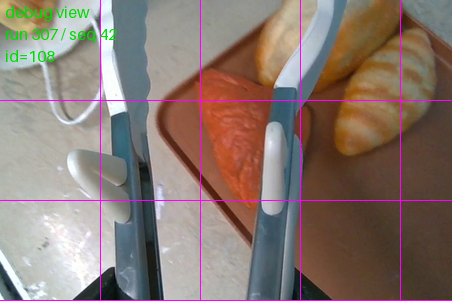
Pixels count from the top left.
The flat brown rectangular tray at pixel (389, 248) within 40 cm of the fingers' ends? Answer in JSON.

{"value": true}

